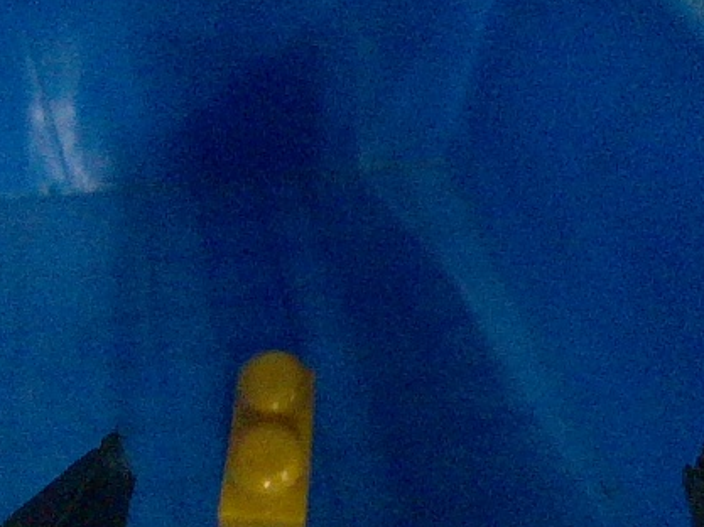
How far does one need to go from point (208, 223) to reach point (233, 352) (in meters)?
0.09

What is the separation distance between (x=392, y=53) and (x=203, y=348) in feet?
0.60

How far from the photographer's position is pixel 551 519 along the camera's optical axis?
11.08 inches

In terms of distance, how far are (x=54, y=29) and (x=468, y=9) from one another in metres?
0.20

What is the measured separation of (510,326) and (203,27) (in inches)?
8.32

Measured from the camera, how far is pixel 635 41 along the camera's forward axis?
258 mm

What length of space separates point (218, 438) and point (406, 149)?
0.21 meters

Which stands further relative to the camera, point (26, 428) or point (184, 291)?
point (184, 291)

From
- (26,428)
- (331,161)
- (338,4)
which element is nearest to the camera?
(26,428)

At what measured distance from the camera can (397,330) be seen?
341 mm

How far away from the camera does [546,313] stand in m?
0.33

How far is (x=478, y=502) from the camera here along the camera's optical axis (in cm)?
28.5

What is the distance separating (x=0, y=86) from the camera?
0.33 meters

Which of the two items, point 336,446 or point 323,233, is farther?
point 323,233

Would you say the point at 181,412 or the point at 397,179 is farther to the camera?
the point at 397,179

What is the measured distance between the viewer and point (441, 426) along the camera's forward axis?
307mm

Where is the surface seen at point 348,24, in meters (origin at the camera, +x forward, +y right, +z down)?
(0.352, -0.002, -0.120)

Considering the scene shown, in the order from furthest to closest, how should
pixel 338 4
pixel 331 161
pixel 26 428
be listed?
pixel 331 161, pixel 338 4, pixel 26 428

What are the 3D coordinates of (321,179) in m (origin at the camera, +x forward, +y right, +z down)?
(0.407, -0.018, -0.049)

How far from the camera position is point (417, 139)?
16.20 inches

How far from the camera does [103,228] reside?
14.48 inches

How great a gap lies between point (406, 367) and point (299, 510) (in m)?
0.11

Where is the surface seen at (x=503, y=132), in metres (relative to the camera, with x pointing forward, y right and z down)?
(0.357, 0.078, -0.067)
